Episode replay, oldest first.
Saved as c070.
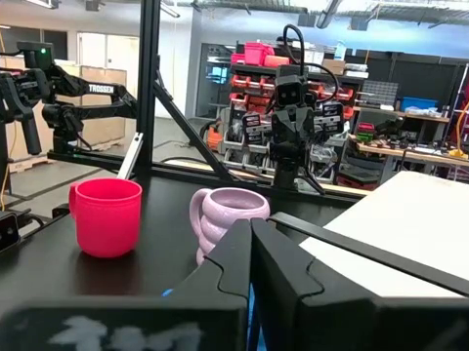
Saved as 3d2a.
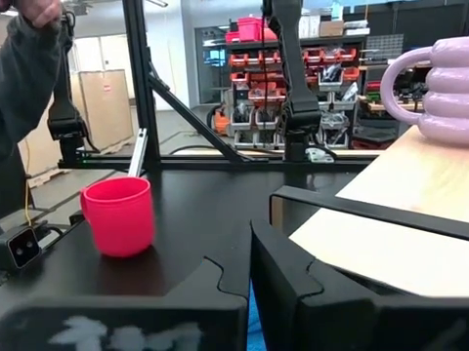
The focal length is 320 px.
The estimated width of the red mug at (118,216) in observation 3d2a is 86 mm.
